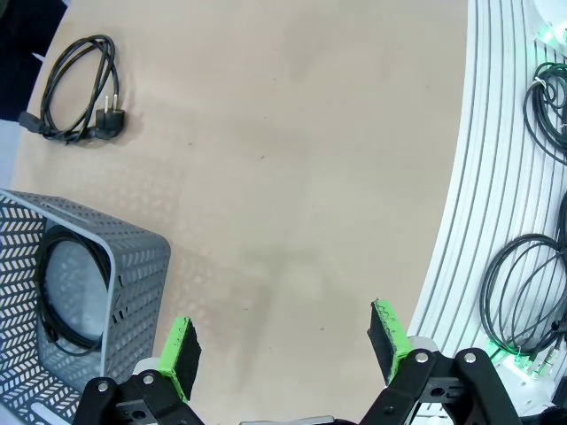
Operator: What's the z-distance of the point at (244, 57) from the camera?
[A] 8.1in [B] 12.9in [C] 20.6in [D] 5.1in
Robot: [B] 12.9in
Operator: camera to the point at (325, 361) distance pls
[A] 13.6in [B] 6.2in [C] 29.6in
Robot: [A] 13.6in
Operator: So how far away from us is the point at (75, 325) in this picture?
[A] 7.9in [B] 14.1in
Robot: [B] 14.1in
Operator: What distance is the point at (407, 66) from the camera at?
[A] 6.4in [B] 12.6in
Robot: [B] 12.6in
